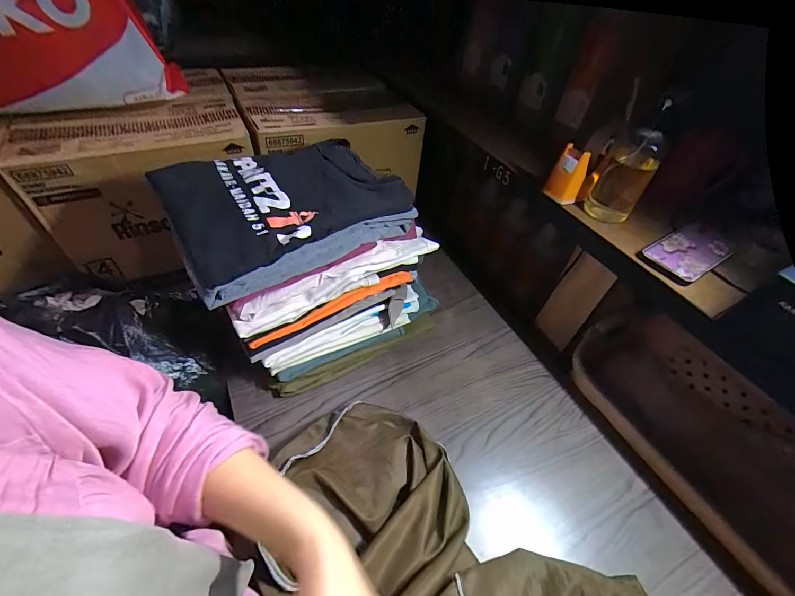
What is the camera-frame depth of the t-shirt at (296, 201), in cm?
53.2
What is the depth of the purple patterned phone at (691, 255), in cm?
54.2
